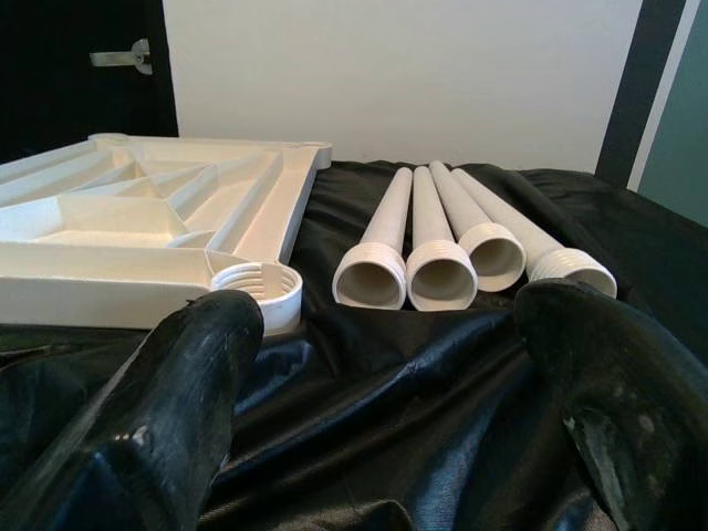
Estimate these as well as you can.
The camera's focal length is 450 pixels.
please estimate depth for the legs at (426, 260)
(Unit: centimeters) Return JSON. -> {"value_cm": 30.5}
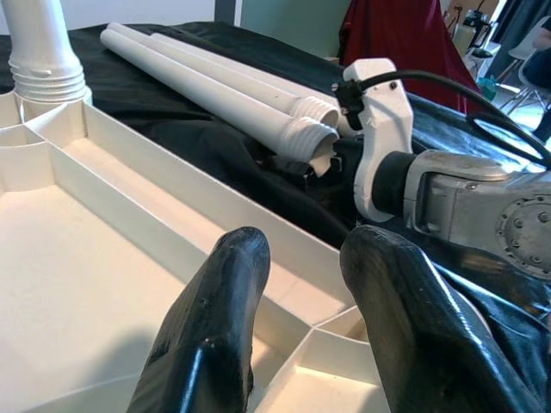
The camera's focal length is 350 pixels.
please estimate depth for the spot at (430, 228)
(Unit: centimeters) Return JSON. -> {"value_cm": 24.4}
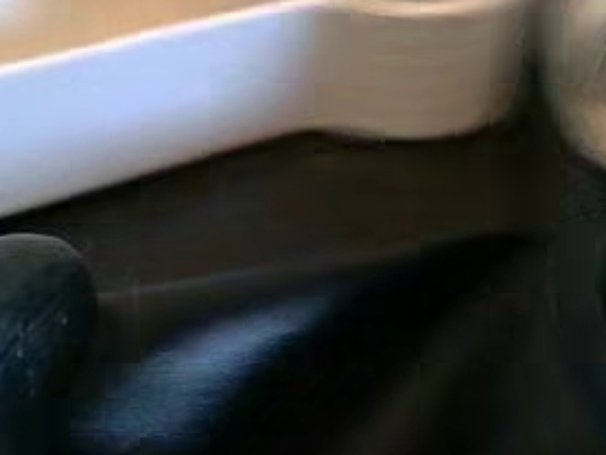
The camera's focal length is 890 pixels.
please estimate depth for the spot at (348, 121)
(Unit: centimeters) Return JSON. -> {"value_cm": 19.0}
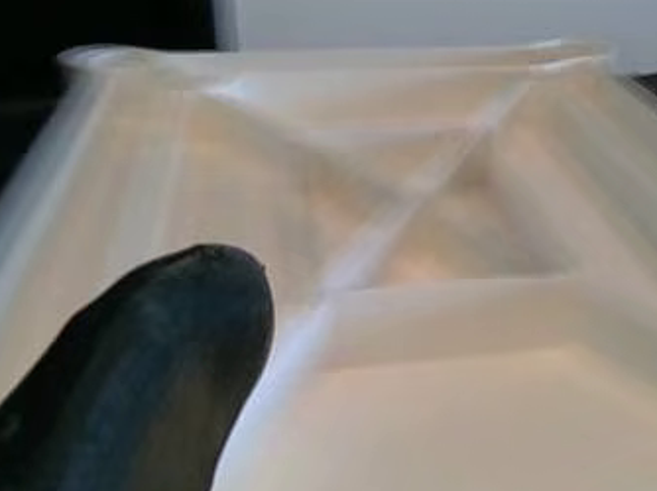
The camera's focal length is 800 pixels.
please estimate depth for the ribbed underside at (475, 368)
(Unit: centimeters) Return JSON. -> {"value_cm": 29.9}
